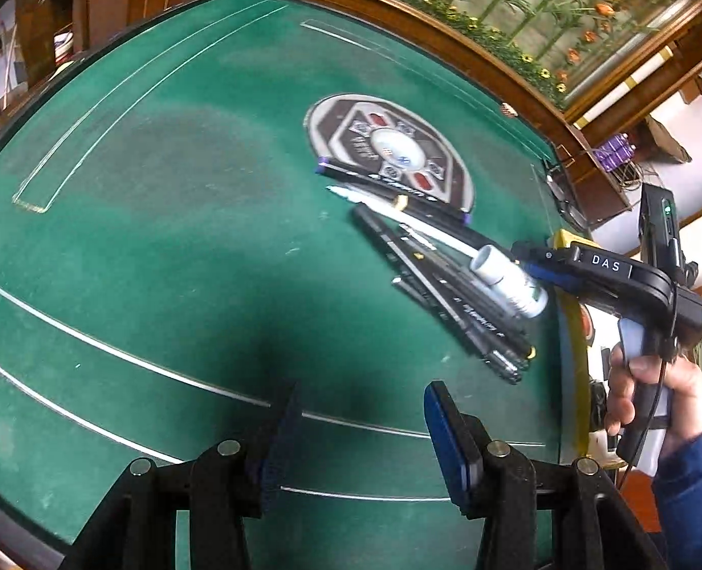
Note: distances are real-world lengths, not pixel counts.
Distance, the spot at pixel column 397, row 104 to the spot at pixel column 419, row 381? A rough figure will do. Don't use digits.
three hundred thirty-three millimetres
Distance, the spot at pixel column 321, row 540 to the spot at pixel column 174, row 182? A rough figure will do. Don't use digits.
two hundred fifty-two millimetres
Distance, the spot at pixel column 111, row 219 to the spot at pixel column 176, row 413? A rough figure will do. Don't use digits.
one hundred thirty-three millimetres
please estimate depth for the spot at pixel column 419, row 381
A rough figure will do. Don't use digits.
two hundred three millimetres
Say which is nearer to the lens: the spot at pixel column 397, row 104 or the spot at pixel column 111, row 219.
the spot at pixel column 111, row 219
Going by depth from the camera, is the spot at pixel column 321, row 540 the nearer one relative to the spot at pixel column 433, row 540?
yes
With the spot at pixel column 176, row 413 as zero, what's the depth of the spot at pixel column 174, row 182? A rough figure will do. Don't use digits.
fifty-three millimetres
